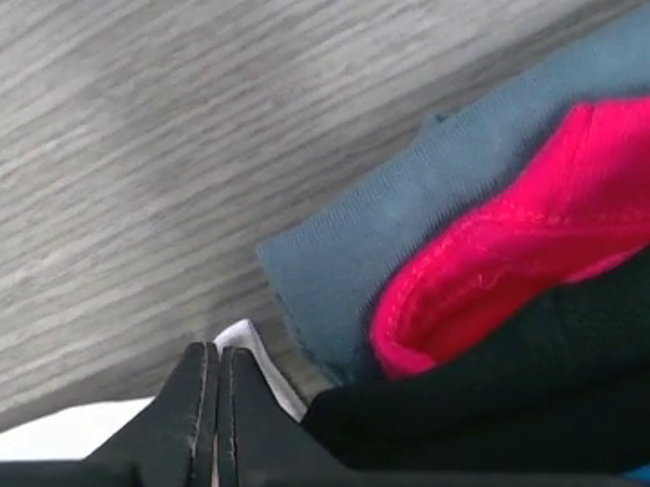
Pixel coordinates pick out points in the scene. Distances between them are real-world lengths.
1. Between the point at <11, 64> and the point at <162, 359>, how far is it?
approximately 7.0cm
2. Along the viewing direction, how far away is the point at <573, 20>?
approximately 13.2cm
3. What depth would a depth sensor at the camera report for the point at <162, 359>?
approximately 15.3cm
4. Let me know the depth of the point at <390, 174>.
approximately 12.0cm
